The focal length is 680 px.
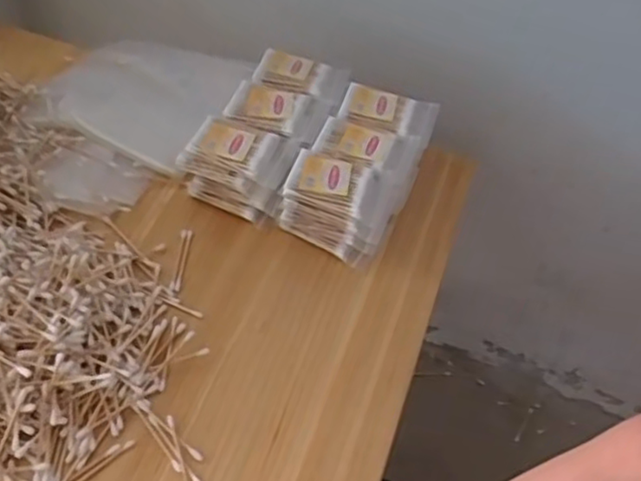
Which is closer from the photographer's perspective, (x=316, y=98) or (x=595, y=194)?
(x=316, y=98)

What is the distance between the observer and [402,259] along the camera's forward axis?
1.891 ft

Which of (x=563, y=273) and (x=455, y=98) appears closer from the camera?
(x=455, y=98)

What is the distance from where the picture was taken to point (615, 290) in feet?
2.638

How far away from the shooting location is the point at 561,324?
86.7 centimetres

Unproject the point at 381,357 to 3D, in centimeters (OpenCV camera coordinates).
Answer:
(4.9, 9.4, 53.8)

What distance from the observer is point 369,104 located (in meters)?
0.603

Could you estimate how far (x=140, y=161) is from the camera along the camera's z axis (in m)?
0.625

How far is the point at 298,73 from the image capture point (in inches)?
24.29

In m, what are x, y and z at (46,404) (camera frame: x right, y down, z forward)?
(-0.196, 0.117, 0.473)

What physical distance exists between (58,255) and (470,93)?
0.425 m

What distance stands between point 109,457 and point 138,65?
1.290ft

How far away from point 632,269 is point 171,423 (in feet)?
1.818

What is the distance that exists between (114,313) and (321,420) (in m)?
0.184

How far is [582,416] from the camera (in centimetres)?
94.4

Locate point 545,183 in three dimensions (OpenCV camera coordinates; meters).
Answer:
(0.233, -0.058, 0.717)

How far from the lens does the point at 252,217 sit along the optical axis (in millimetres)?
598

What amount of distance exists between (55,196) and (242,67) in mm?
220

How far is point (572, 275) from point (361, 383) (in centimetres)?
39.1

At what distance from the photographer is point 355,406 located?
51.5 centimetres

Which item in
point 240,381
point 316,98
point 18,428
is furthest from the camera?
point 316,98

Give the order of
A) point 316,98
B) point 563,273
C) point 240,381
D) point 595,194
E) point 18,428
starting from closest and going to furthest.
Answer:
point 18,428, point 240,381, point 316,98, point 595,194, point 563,273

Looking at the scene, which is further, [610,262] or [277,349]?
[610,262]
